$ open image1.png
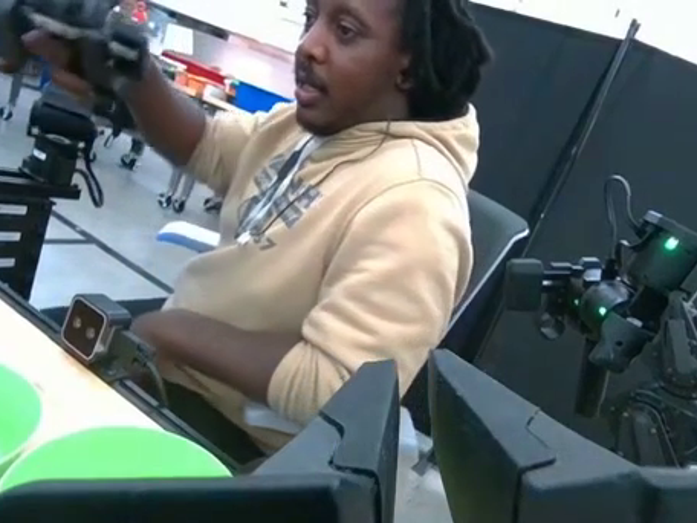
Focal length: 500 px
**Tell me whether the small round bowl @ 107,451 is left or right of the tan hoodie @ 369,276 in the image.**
Left

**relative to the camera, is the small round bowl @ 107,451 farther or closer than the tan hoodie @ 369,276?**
Closer

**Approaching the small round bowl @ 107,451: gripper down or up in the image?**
Down

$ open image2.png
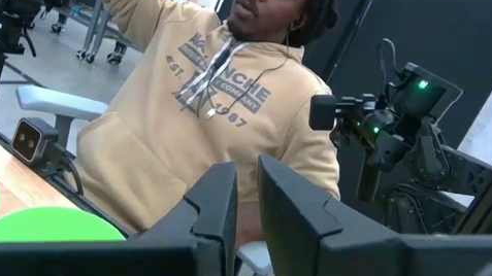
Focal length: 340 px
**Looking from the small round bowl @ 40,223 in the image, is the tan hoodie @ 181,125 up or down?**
Up

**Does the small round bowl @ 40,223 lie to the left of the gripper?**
Yes

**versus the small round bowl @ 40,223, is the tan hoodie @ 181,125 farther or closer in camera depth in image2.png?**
Farther

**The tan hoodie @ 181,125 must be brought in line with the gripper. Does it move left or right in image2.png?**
Right

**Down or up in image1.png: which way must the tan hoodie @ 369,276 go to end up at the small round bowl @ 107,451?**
Down

